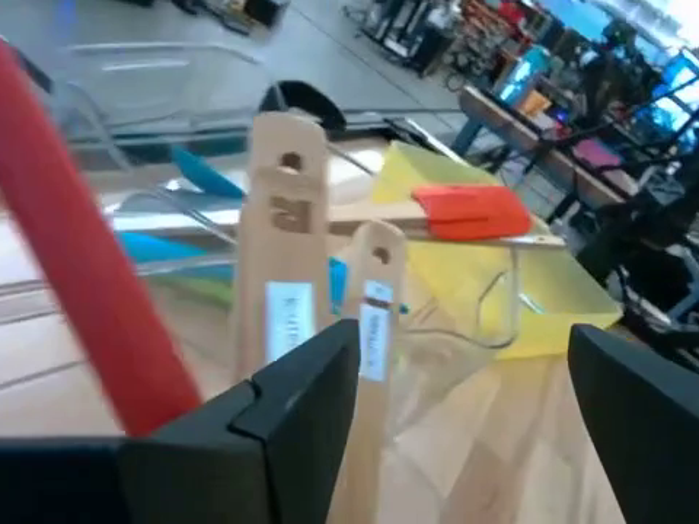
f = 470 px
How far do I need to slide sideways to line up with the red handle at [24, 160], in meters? 0.123 m left
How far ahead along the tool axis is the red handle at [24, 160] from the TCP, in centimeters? approximately 3.8 cm
